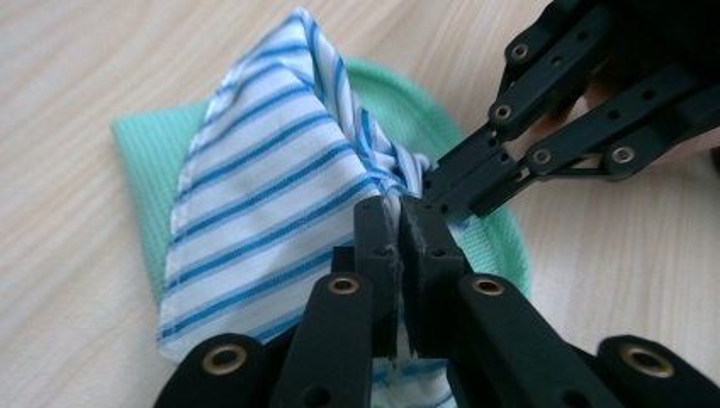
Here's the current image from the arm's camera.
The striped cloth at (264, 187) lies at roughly 4.0 inches from the camera.
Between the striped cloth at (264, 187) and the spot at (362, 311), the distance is 2.0 inches.
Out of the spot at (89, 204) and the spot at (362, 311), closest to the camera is the spot at (362, 311).
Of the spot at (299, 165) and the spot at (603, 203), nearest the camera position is the spot at (299, 165).
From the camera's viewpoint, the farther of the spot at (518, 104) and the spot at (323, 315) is the spot at (518, 104).
